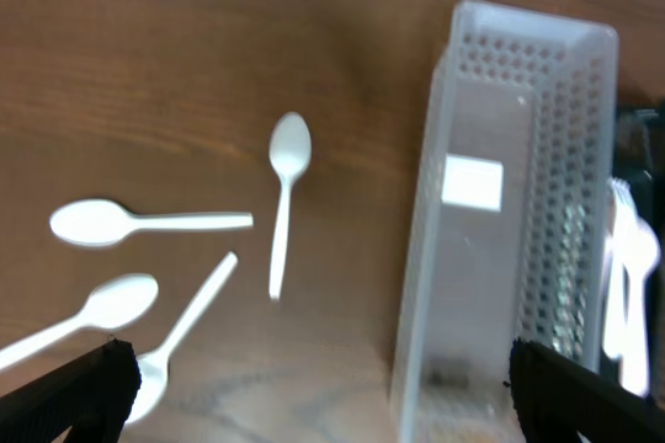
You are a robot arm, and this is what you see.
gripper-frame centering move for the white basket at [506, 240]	Right 173 mm and down 106 mm.
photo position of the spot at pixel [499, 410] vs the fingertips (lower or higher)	Lower.
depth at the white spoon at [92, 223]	350 mm.
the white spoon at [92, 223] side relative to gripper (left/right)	Left.
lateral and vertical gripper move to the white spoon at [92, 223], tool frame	Left 200 mm and down 83 mm.
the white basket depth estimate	369 mm.
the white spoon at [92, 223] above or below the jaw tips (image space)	Above.
